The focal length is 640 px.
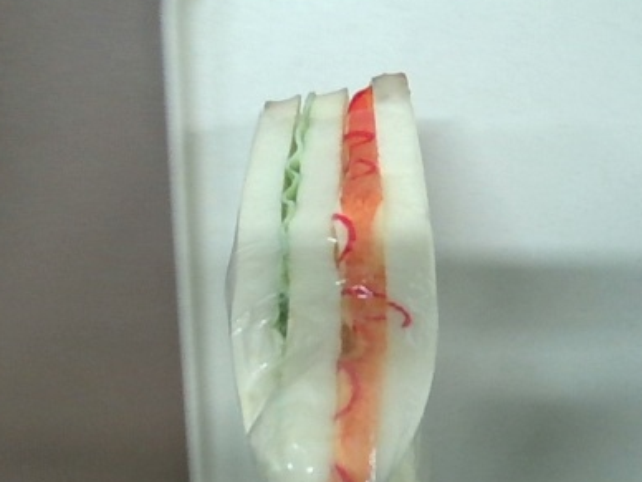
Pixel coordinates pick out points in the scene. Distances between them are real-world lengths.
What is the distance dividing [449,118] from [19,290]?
0.645 feet

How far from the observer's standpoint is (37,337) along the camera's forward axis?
0.953ft

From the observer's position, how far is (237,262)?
15.9cm

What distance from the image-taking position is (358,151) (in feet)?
0.581

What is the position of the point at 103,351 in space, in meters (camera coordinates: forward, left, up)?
(0.288, 0.095, -0.049)

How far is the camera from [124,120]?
269 mm

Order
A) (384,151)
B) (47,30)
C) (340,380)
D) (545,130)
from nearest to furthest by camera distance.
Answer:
(340,380)
(384,151)
(545,130)
(47,30)

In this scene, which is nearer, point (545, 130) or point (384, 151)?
point (384, 151)

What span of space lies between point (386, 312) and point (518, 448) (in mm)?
165

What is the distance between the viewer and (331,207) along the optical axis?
164 mm

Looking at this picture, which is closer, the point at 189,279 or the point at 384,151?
the point at 384,151

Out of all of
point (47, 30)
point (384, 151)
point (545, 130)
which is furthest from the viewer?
point (47, 30)

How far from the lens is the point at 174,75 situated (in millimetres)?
260

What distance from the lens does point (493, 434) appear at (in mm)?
271

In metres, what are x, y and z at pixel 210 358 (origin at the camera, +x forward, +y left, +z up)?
(0.280, 0.047, -0.051)

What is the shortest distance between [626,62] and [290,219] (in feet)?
0.520

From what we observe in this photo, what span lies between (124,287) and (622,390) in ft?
0.713

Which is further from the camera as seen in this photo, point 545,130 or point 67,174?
point 67,174

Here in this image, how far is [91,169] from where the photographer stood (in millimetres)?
275

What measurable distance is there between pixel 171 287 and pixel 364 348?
159mm

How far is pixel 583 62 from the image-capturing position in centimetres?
24.1

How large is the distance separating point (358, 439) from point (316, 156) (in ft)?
0.269

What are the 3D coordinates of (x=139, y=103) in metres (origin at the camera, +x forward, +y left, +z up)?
(0.268, 0.072, 0.055)
